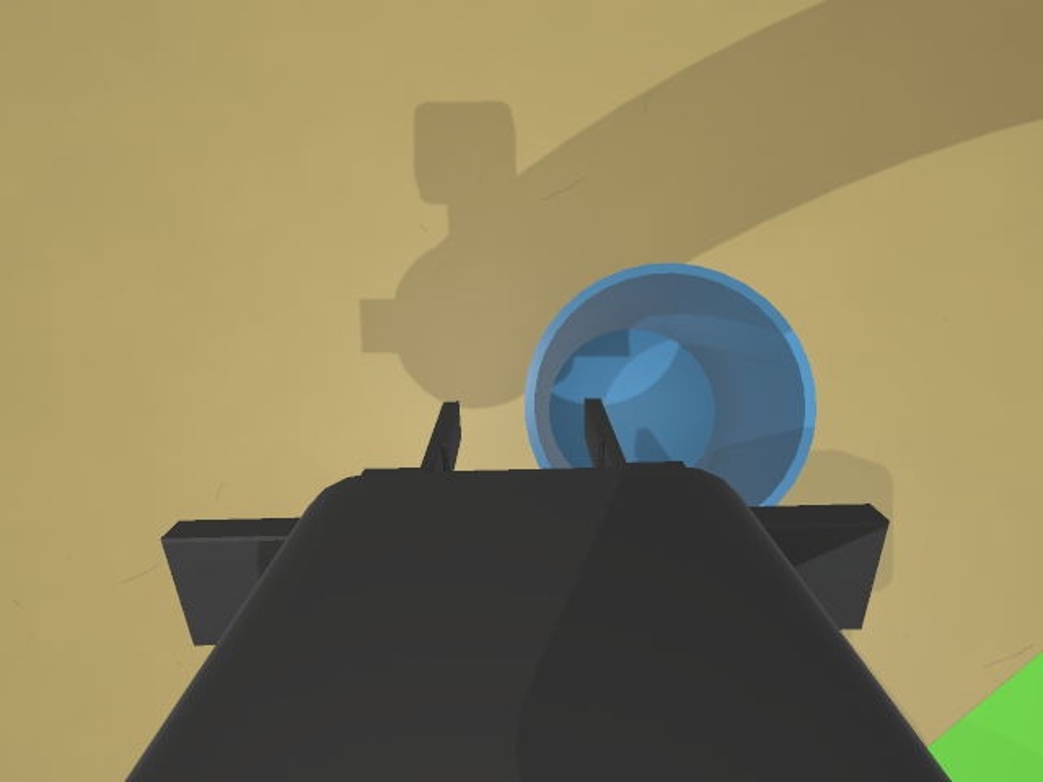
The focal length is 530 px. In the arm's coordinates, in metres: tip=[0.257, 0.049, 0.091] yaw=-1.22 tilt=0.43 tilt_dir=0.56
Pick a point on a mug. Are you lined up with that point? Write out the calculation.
Mug: at (677, 378)
Spot straight below the gripper: (542, 419)
Gap right in the picture ≈ 0.063 m
Gap up in the picture ≈ 0.017 m
Picture right, in the arm's axes = (cos(yaw), sin(yaw)) = (cos(-1.22), sin(-1.22)) = (0.344, -0.939)
Picture up, in the arm's axes = (-sin(yaw), cos(yaw)) = (0.939, 0.344)
Move = gap right × picture right + gap up × picture up = 0.063 × (0.344, -0.939) + 0.017 × (0.939, 0.344) = (0.038, -0.053) m
Goal = tip + move = (0.257, 0.049) + (0.038, -0.053) = (0.295, -0.004) m
Distance to move = √(0.038² + (-0.053)²) = 0.065 m
Lined up (within 0.02 m)? 0.065 ≥ 0.02, so no
